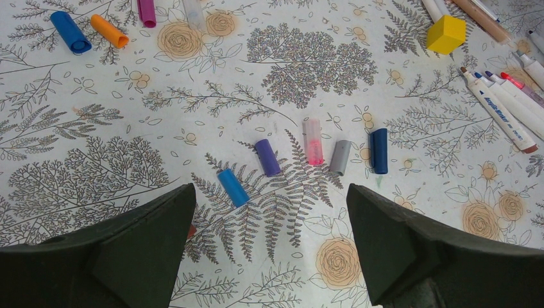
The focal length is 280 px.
The blue cap near column 238, row 196 sits 7 centimeters from the gripper's fingertips.
When the yellow cube near column 446, row 33 and the pink highlighter near column 314, row 150 are compared by distance to the fingertips, the closer is the pink highlighter.
